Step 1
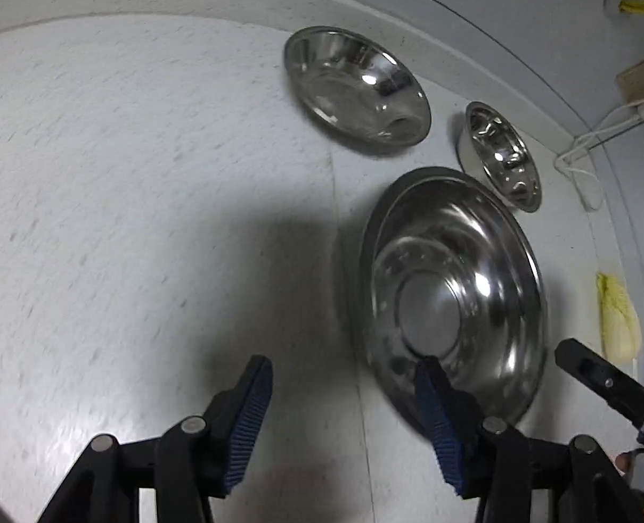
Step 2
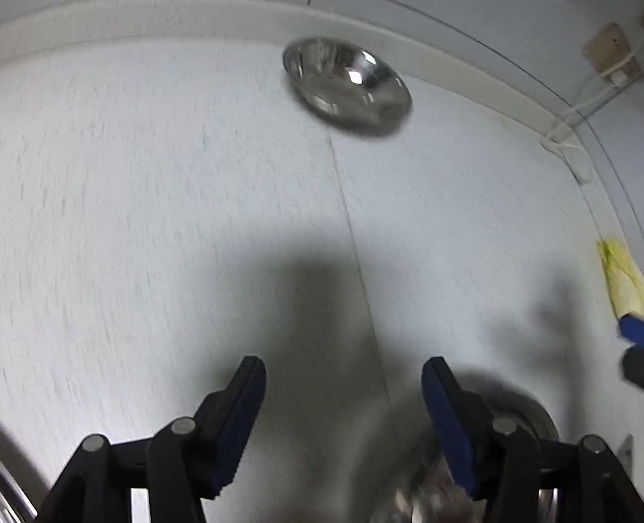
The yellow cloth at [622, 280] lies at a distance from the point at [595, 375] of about 171 millimeters.
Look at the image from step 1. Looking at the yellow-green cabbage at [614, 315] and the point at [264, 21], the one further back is the yellow-green cabbage at [614, 315].
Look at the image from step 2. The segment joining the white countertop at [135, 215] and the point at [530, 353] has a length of 316 millimeters.
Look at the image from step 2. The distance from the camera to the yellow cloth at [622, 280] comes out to 327 millimeters.
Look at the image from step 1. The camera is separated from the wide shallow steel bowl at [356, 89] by 226 millimeters.
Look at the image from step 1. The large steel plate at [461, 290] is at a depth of 218 millimeters.
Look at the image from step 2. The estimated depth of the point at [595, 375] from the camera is 270 millimeters.
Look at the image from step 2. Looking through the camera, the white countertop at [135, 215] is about 164 millimeters away.
